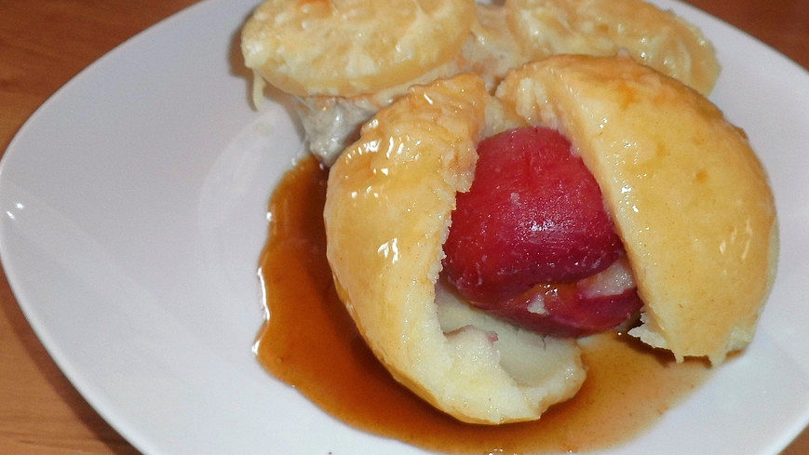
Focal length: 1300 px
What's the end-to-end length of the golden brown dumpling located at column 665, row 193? about 7.4 cm
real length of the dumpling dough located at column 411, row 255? about 7.4 cm
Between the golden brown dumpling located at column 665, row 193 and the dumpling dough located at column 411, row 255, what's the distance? about 5.8 cm
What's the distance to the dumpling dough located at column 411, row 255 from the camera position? about 28.4 cm
